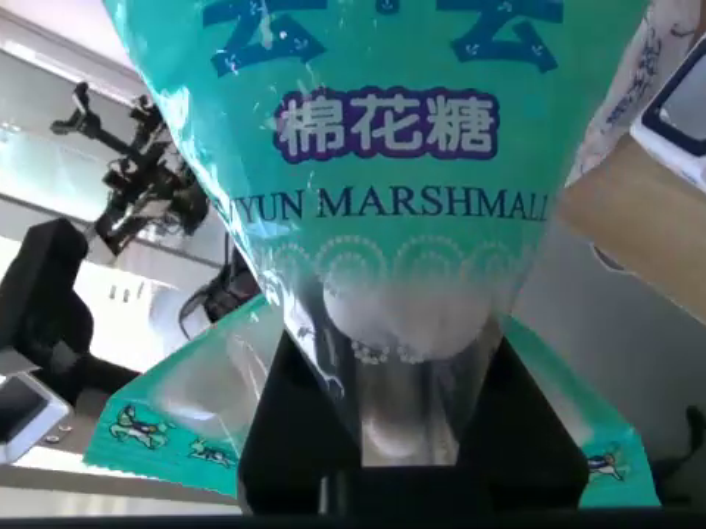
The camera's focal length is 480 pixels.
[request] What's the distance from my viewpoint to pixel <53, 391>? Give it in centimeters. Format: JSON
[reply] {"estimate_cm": 25.2}
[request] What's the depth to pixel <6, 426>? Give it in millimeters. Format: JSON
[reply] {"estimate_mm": 251}
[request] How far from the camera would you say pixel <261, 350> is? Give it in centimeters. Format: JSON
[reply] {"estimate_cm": 10.0}
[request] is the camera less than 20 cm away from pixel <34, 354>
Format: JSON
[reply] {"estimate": false}
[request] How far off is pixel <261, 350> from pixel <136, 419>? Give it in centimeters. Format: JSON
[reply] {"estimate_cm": 3.1}
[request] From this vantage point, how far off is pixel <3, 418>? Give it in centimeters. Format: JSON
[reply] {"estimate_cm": 25.4}
